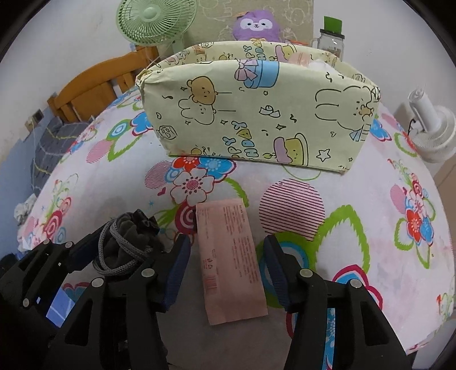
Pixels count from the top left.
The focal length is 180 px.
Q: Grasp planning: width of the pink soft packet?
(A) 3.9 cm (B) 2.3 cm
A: (A)
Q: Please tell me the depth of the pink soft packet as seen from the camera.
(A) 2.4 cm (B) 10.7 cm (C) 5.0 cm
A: (B)
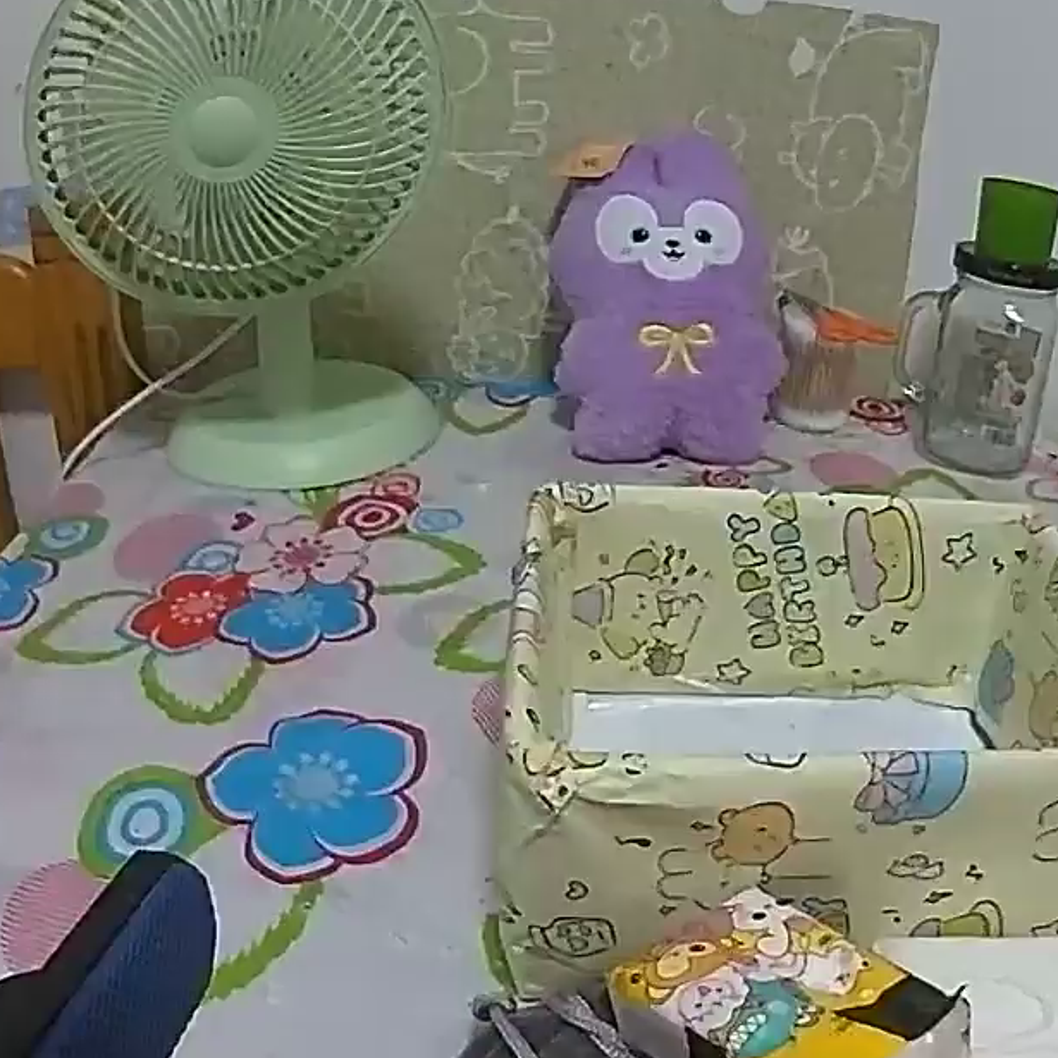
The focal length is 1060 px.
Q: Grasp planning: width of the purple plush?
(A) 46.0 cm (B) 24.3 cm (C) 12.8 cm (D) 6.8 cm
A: (C)
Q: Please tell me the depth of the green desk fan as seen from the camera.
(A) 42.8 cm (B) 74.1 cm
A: (A)
